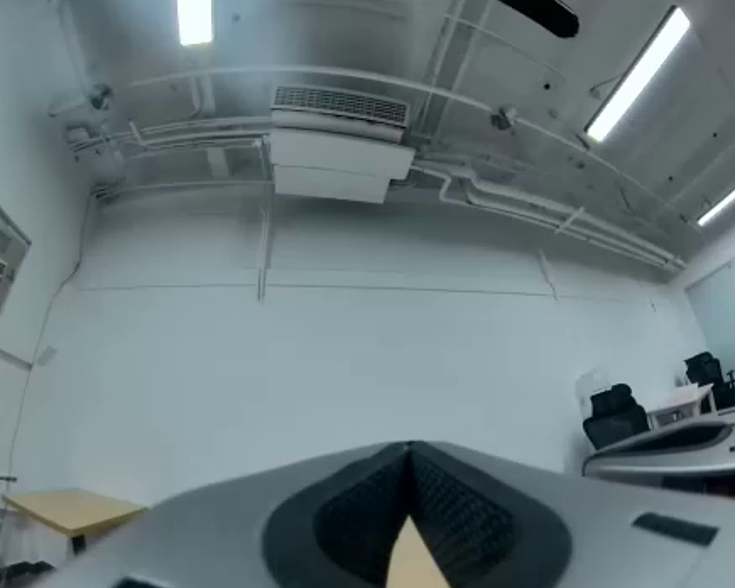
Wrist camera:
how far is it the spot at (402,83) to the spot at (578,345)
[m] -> 2.31
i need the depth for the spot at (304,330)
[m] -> 1.45
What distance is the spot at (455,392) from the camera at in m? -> 1.37
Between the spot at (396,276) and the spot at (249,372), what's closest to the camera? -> spot at (249,372)
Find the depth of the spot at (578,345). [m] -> 1.68
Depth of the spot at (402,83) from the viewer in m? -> 1.23
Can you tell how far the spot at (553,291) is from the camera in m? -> 1.92
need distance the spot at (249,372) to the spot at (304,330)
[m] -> 0.38
